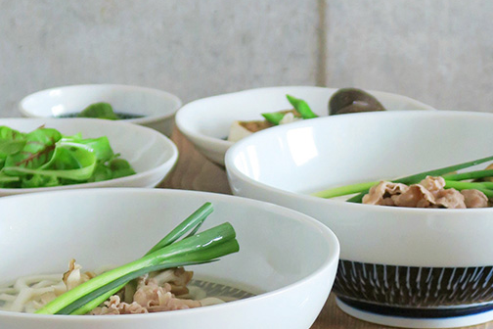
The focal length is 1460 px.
Depth estimate for the sliced mushroom at (352,102), please. No need to be exact. Tell me briefly.
The depth is 101 cm.
I want the one farther from the camera, the white porcelain dish at (251,105) or pixel (272,267). Tell me briefly.
It's the white porcelain dish at (251,105).
In the actual world, the green garnish at (152,261) is how far from the white porcelain dish at (251,105)? No need to be exact. Tell me briefly.
Just about 49 cm.
Find the distance between the green garnish at (152,261) and the camera. No need to be exact. Tell me briefly.
It's about 70 cm away.
